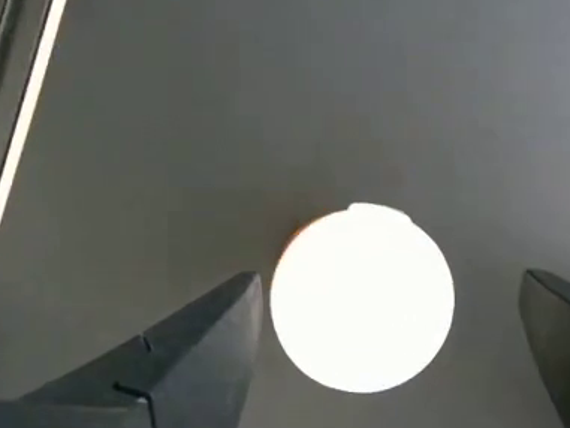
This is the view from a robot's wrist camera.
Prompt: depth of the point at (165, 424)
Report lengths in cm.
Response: Roughly 6.6 cm

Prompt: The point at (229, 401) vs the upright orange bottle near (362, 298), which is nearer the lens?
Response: The point at (229, 401)

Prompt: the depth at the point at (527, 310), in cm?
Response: Roughly 9.7 cm

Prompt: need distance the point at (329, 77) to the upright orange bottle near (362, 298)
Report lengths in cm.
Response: Roughly 9.6 cm

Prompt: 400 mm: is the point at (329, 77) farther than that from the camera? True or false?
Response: False

